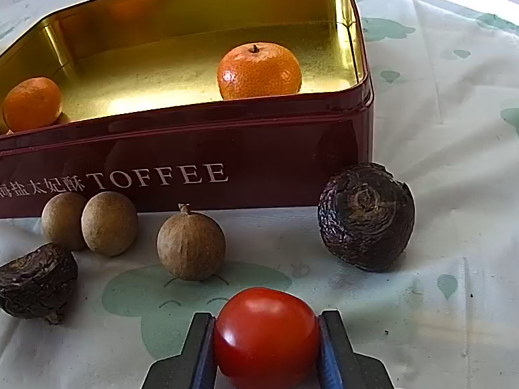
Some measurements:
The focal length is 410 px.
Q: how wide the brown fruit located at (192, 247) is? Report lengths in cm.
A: 2.4 centimetres
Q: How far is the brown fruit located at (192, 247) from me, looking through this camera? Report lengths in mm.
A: 136 millimetres
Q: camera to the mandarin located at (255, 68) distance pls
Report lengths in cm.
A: 18.6 centimetres
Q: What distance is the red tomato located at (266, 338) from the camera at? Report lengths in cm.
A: 10.4 centimetres
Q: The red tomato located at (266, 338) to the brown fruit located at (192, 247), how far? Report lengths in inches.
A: 1.8 inches
